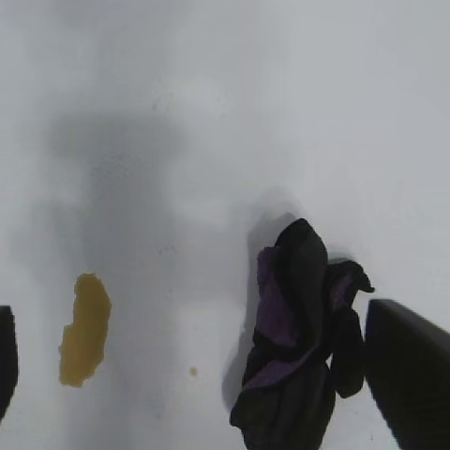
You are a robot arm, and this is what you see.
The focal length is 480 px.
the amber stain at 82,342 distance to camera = 329 mm.
